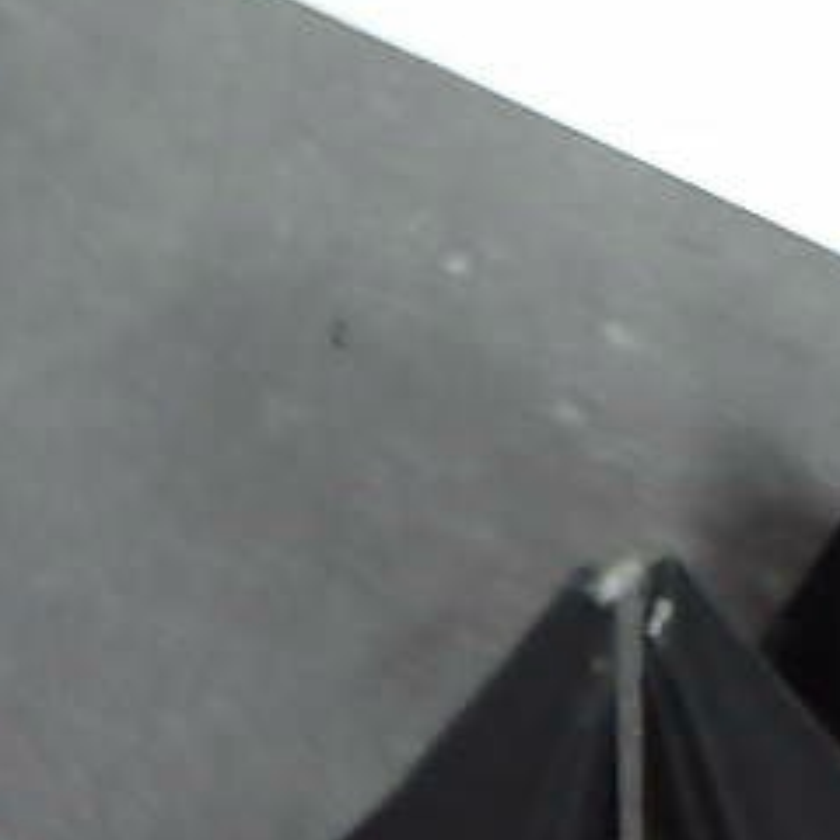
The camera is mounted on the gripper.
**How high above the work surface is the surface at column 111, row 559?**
Its height is 0.0 cm.

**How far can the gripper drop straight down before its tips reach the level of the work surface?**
I'd estimate 16.2 cm.

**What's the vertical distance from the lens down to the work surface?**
It's 22.7 cm up.

